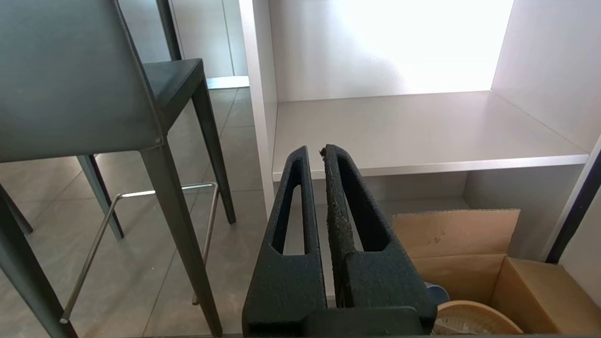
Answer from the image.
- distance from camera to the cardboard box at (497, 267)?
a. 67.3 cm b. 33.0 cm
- a
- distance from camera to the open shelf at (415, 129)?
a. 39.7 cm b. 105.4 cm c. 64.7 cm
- c
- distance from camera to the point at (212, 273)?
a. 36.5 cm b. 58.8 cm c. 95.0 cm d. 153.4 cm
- c
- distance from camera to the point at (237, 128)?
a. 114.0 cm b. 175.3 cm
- b
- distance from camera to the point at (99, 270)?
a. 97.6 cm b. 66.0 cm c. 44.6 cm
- a
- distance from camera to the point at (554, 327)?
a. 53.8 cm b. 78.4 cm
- a
